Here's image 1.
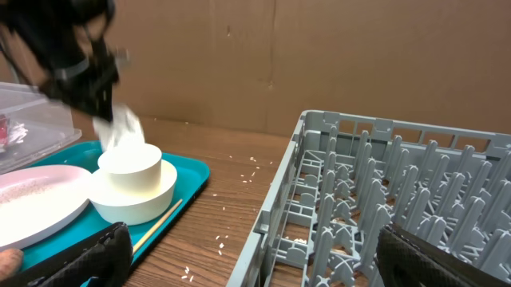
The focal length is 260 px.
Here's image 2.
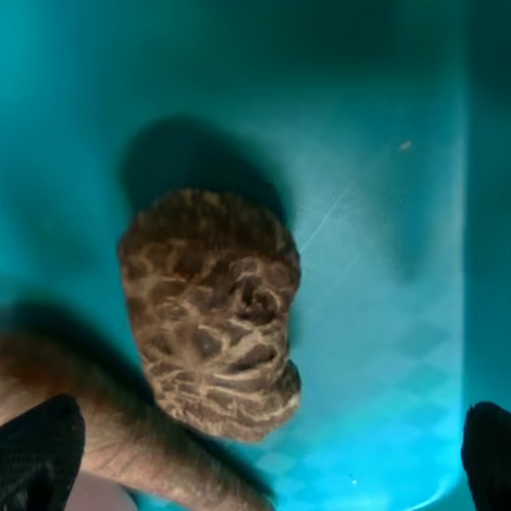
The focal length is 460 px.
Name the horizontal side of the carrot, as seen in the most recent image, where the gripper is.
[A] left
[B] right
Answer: B
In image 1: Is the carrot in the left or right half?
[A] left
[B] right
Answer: A
